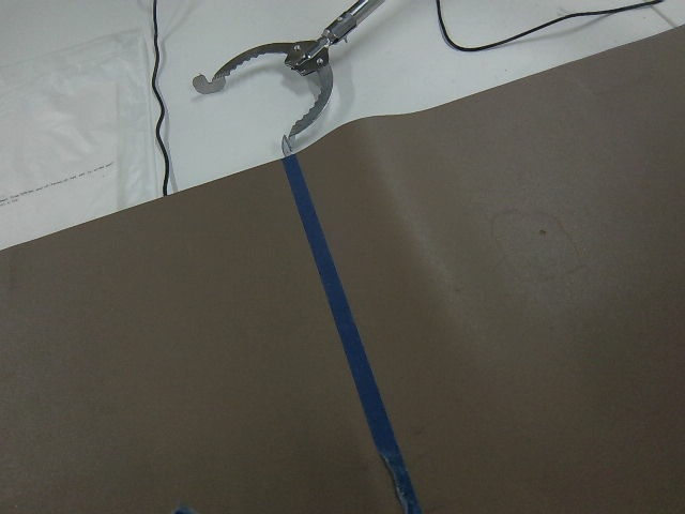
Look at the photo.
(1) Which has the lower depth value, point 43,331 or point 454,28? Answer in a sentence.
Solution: Looking at point 43,331 and point 454,28, what sits nearer the lens is point 43,331.
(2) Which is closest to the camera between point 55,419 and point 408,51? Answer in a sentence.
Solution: Between point 55,419 and point 408,51, the one closer to the camera is point 55,419.
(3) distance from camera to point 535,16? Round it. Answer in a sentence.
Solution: The distance from the camera to point 535,16 comes out to 54 cm.
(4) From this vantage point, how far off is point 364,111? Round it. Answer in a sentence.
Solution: The range from the camera to point 364,111 is 50 cm.
